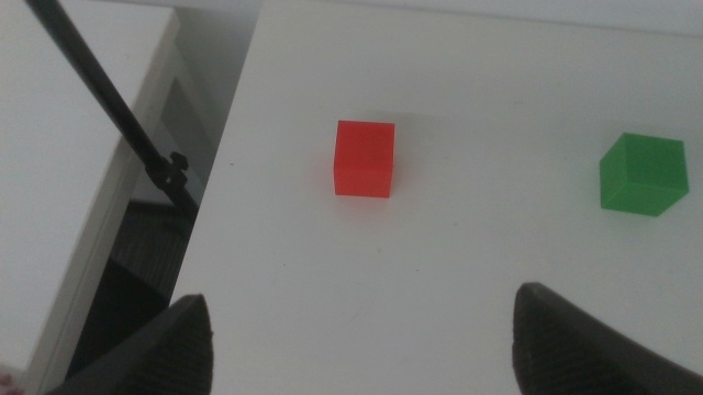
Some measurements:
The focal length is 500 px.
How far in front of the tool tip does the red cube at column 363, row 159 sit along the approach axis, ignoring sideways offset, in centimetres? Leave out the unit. 29.7
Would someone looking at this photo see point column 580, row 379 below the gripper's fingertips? Yes
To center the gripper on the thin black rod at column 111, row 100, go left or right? left
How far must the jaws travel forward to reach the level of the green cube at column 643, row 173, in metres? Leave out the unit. 0.285
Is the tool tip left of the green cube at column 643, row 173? Yes
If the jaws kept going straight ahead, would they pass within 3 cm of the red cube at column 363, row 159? No
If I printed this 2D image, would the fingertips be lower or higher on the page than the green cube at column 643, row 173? Lower
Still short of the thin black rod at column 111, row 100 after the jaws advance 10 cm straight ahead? Yes
